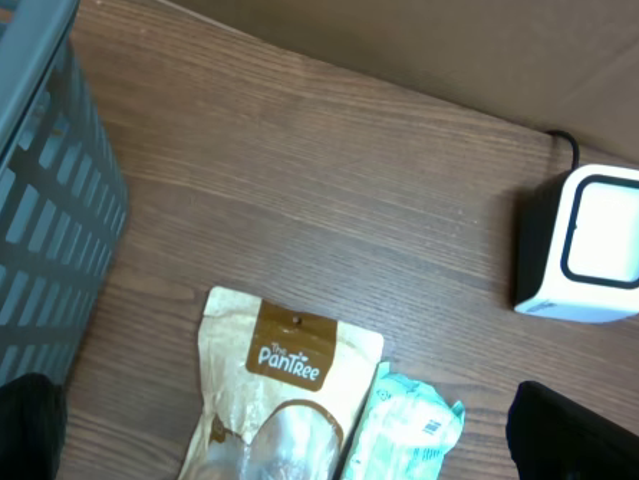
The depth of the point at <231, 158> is 43 cm.
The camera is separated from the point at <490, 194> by 46 cm.
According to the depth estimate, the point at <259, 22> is 45 cm from the camera.
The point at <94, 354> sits 38 cm from the camera.
